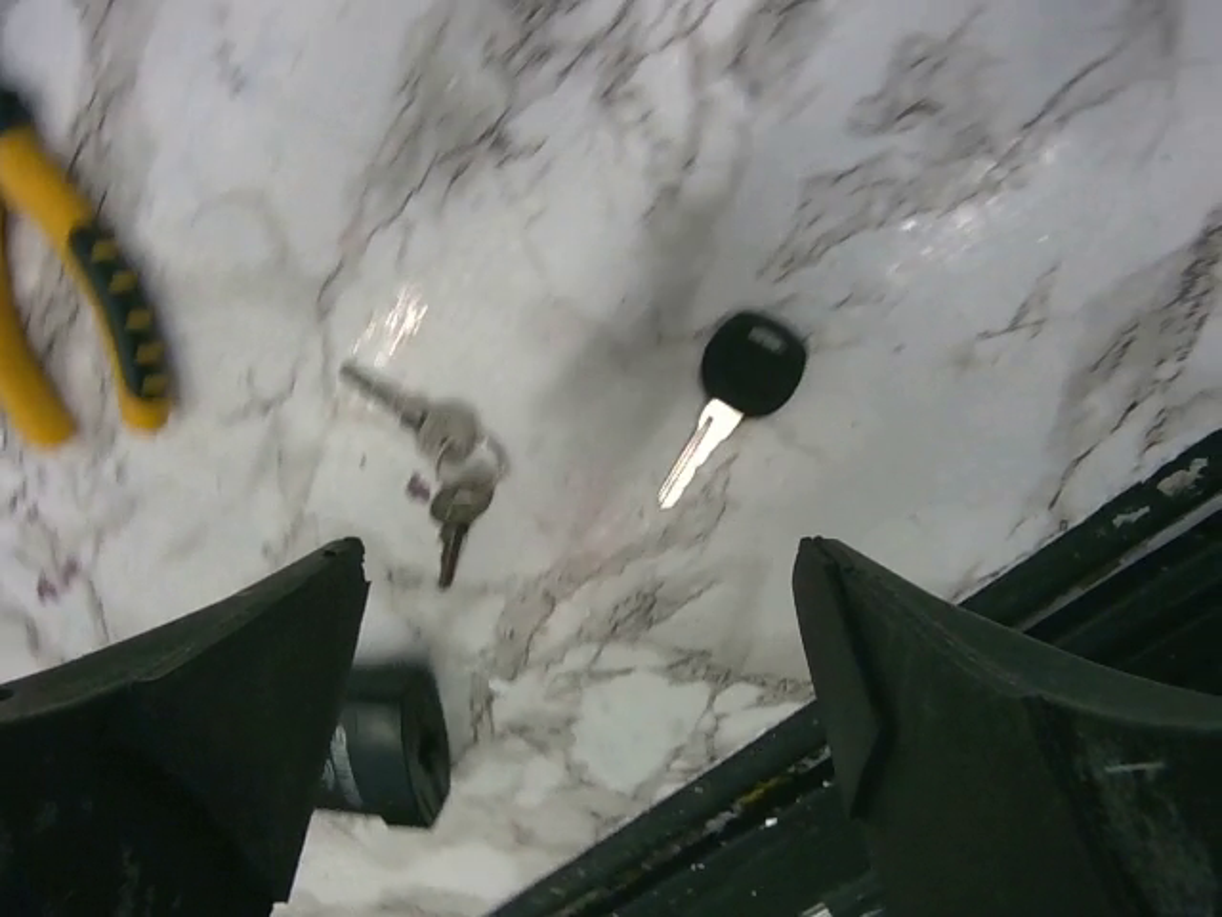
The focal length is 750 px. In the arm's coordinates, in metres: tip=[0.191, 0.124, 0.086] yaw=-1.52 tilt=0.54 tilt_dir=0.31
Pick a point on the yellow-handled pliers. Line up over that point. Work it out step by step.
Yellow-handled pliers: at (35, 190)
Spot straight below the gripper: (637, 441)
Error right in the image ~ -0.158 m
Error up in the image ~ 0.073 m
Image right, in the arm's axes = (cos(yaw), sin(yaw)) = (cos(-1.52), sin(-1.52)) = (0.051, -0.999)
Image up, in the arm's axes = (-sin(yaw), cos(yaw)) = (0.999, 0.051)
Move = error right * image right + error up * image up = -0.158 * (0.051, -0.999) + 0.073 * (0.999, 0.051) = (0.065, 0.162) m
Goal = tip + move = (0.191, 0.124) + (0.065, 0.162) = (0.256, 0.286) m
Length of the move = sqrt(0.065**2 + 0.162**2) = 0.175 m
Lined up already (within 0.02 m)? 0.175 >= 0.02, so no
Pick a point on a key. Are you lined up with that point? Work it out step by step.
Key: at (753, 363)
Spot straight below the gripper: (637, 441)
Error right in the image ~ 0.032 m
Error up in the image ~ 0.024 m
Image right, in the arm's axes = (cos(yaw), sin(yaw)) = (cos(-1.52), sin(-1.52)) = (0.051, -0.999)
Image up, in the arm's axes = (-sin(yaw), cos(yaw)) = (0.999, 0.051)
Move = error right * image right + error up * image up = 0.032 * (0.051, -0.999) + 0.024 * (0.999, 0.051) = (0.026, -0.031) m
Goal = tip + move = (0.191, 0.124) + (0.026, -0.031) = (0.217, 0.093) m
Length of the move = sqrt(0.026**2 + (-0.031)**2) = 0.040 m
Lined up (within 0.02 m)? 0.040 >= 0.02, so no
